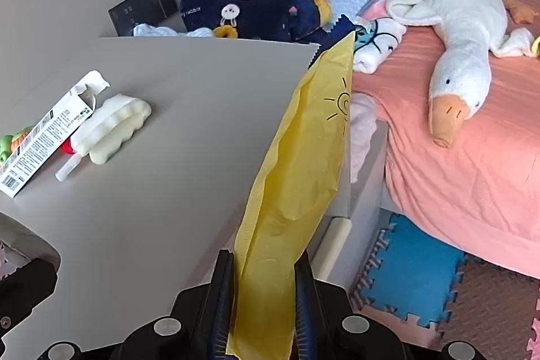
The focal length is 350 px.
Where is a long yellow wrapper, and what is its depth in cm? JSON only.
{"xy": [291, 199], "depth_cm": 11.6}
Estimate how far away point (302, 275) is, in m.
0.103
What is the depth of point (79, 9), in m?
0.542
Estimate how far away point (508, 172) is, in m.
0.632
